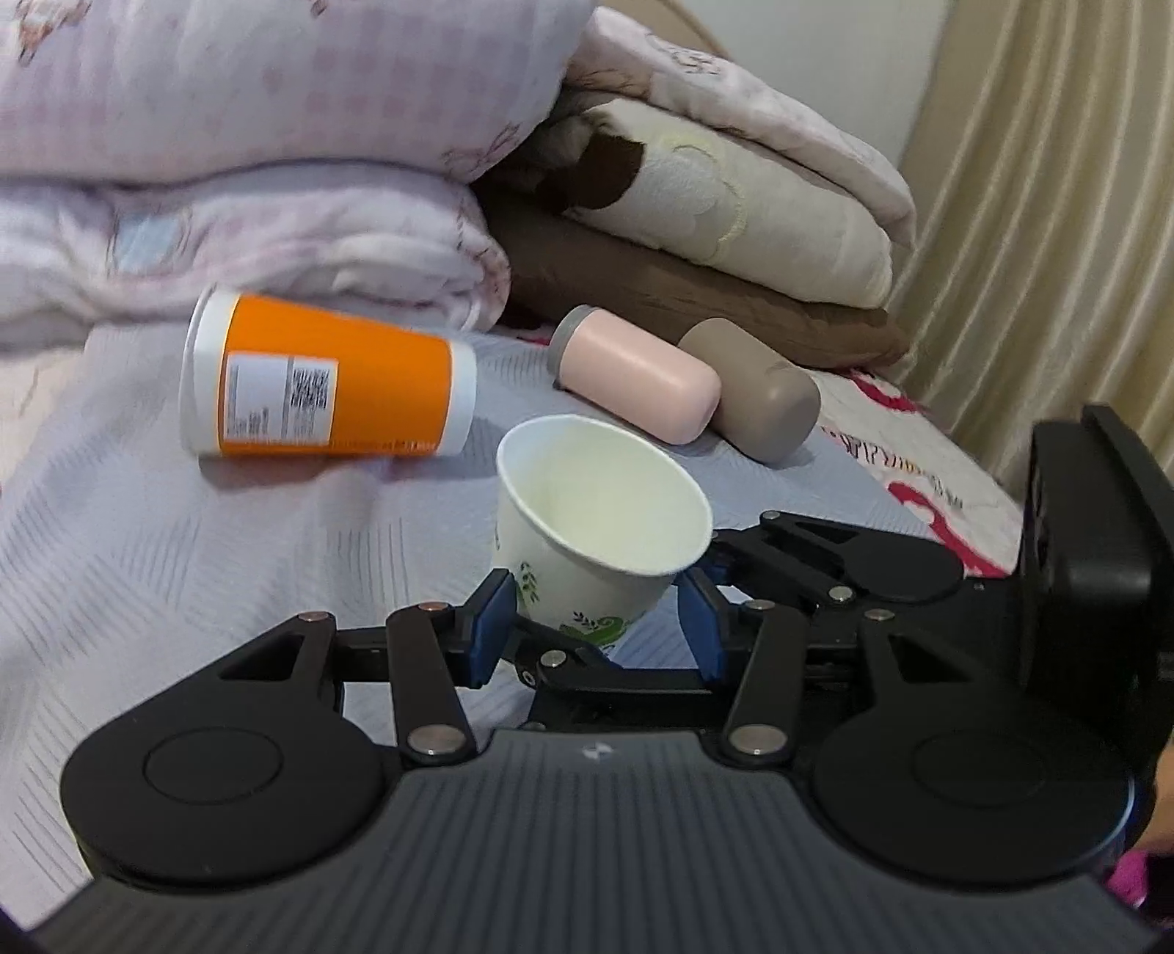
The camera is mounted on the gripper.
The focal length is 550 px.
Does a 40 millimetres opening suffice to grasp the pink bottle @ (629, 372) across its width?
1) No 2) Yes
1) No
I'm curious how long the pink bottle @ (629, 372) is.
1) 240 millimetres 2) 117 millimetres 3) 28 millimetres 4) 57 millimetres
2) 117 millimetres
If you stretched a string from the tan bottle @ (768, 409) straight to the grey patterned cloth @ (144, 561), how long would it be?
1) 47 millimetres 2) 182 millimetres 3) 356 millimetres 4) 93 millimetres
3) 356 millimetres
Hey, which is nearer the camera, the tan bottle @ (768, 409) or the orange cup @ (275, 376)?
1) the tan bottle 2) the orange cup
2) the orange cup
